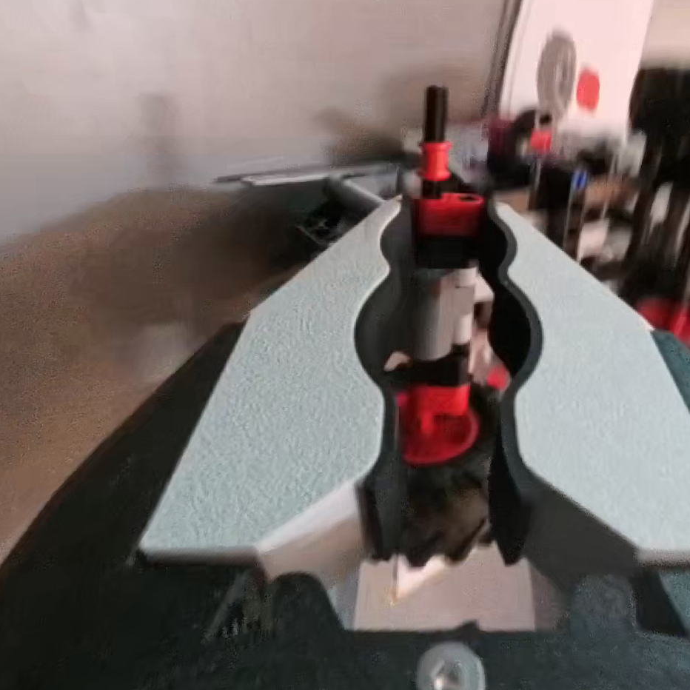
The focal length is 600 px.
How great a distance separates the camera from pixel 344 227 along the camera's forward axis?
0.170m

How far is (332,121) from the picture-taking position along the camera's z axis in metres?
0.195

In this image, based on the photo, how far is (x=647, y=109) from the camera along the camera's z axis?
0.163m

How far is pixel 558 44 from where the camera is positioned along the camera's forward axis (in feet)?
0.817

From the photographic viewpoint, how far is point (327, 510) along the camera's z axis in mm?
72

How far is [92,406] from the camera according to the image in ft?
0.603

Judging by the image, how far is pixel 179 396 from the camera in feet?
0.288

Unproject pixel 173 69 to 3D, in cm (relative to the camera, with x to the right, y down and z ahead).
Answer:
(-4.4, -7.4, 15.9)

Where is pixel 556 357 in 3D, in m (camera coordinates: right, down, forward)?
(0.032, 0.001, 0.085)

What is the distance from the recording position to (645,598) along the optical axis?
0.062m

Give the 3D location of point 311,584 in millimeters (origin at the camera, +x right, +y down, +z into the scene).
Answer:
(-2, 23, 65)

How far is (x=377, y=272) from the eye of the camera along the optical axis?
10.6 cm
